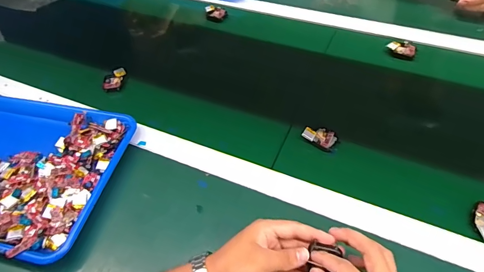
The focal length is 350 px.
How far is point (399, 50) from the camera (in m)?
0.68
